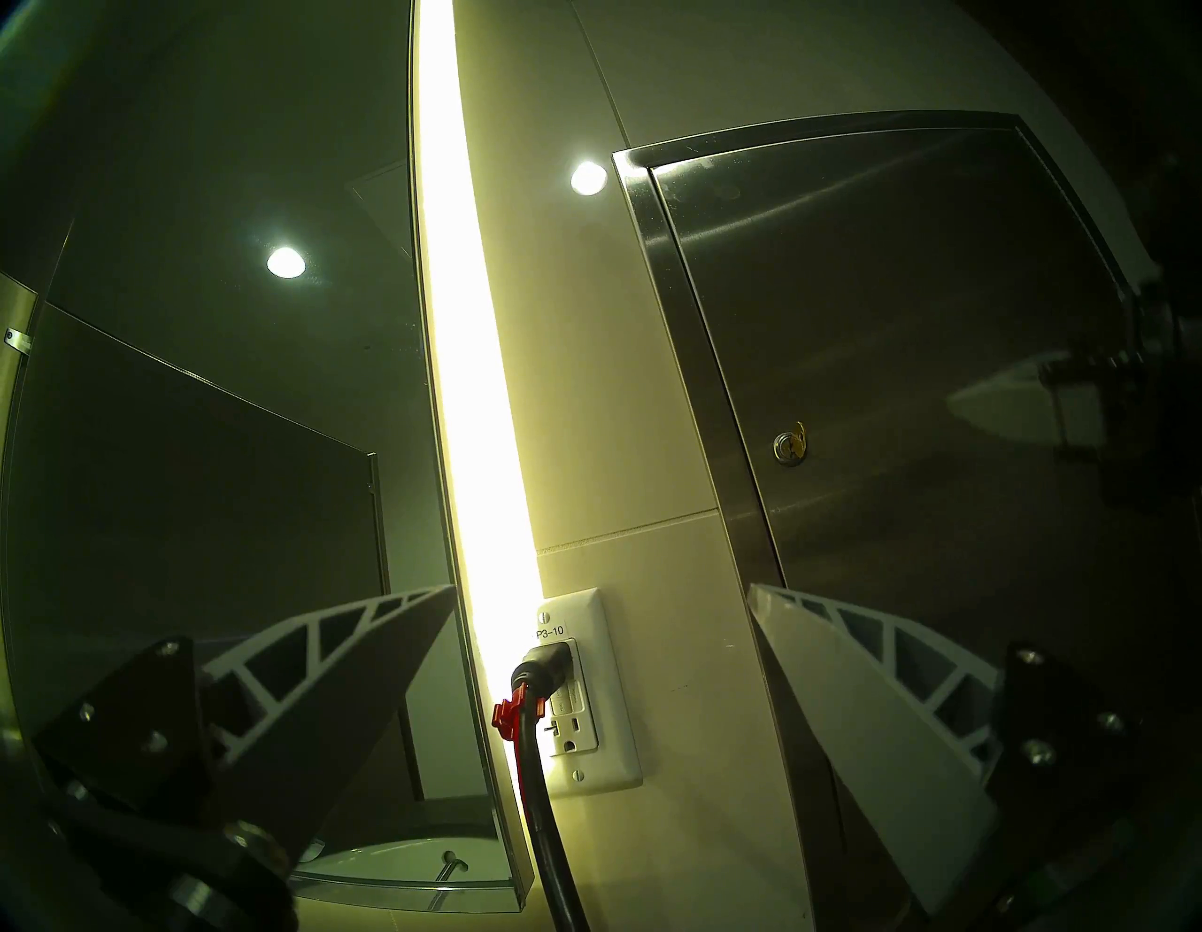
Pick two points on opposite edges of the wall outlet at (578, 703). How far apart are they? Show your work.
Actual size ≈ 11.6 cm
Edges: (554, 597), (598, 788)
Size in pixels = √((598 − 554)² + (788 − 597)²) = 196 px
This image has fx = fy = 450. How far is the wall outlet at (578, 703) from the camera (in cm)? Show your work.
Depth = focal length × actual size ÷ size in pixels = 450 × 11.6 ÷ 196 = 26.6 cm
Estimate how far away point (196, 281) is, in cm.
129.9
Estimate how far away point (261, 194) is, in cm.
127.6
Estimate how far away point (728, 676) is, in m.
0.263
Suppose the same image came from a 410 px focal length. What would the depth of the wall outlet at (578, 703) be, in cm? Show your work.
Depth = focal length × actual size ÷ size in pixels = 410 × 11.6 ÷ 196 = 24.3 cm
